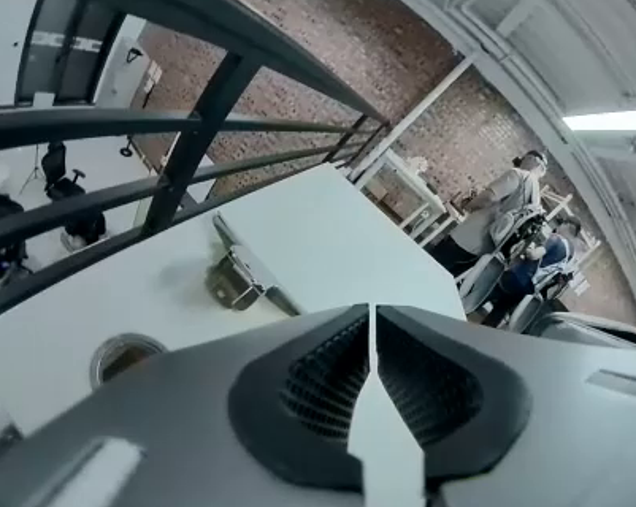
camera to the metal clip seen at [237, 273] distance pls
0.255 meters
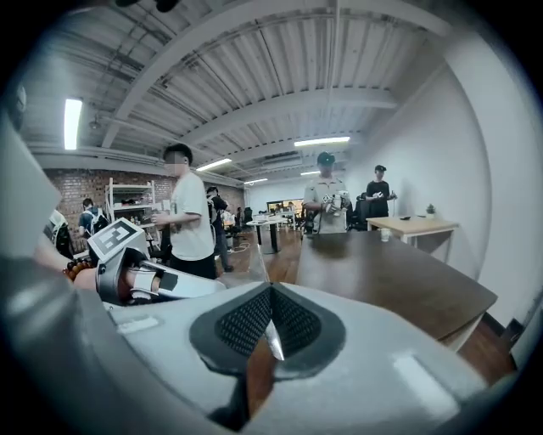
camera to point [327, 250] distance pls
0.845 meters
